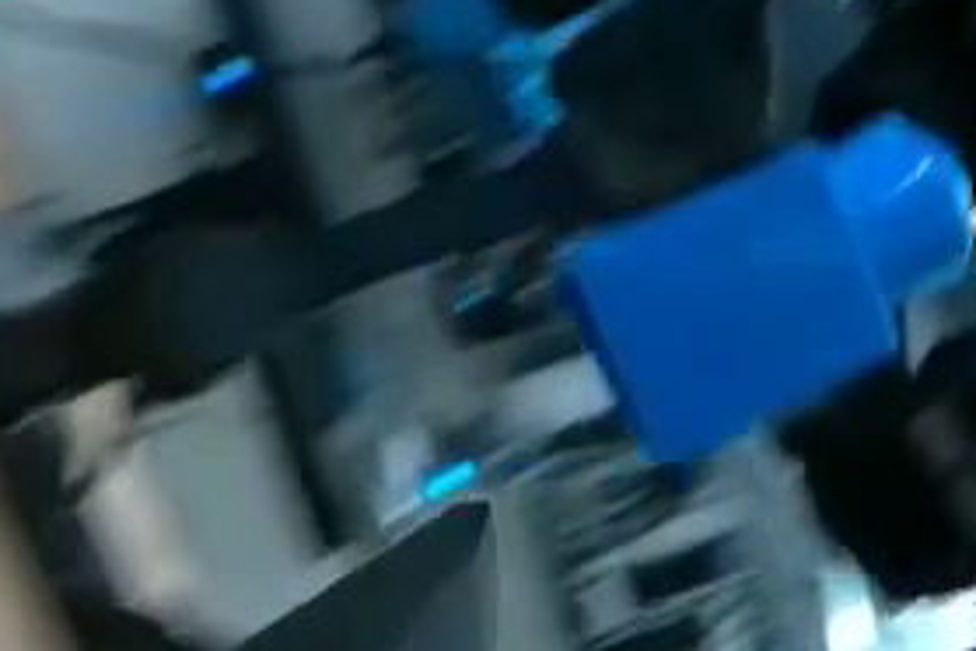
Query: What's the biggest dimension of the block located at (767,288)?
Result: 5.3 centimeters
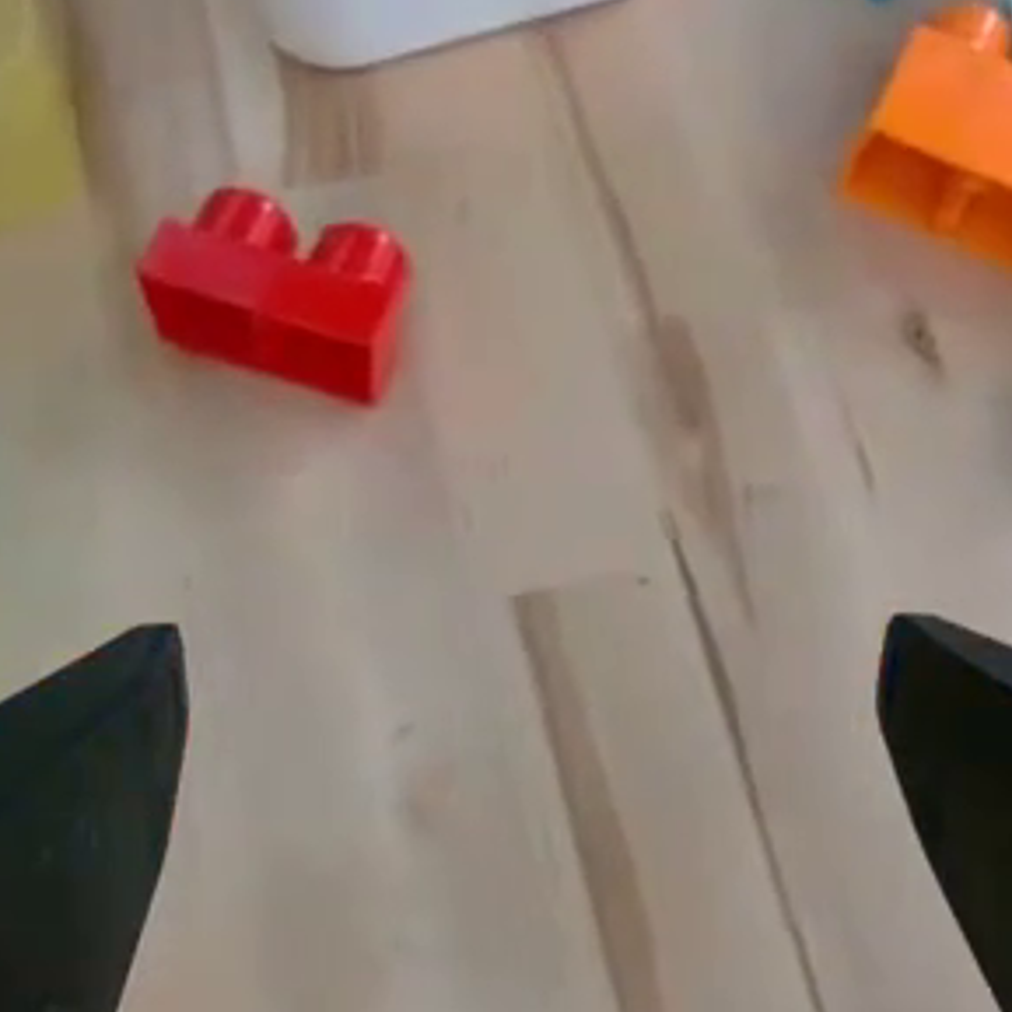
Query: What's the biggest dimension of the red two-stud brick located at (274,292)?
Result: 6.4 centimeters
